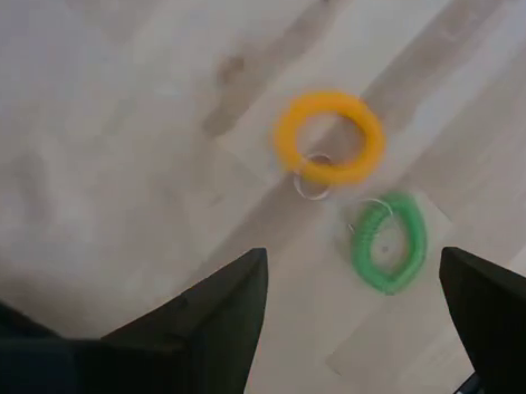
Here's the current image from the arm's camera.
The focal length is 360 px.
[request] If the photo were read like a map with north at the top, which of the orange keychain @ 323,102 or the green keychain @ 388,282 would be further south?
[reply] the green keychain
[request] Tearing strips off a print of this image starting at its bottom, which of the green keychain @ 388,282 or the orange keychain @ 323,102 is torn away first?
[reply] the green keychain
[request] Sorting the image centre and the green keychain @ 388,282 by x descending, which comes first, the centre or the object?
[reply] the object
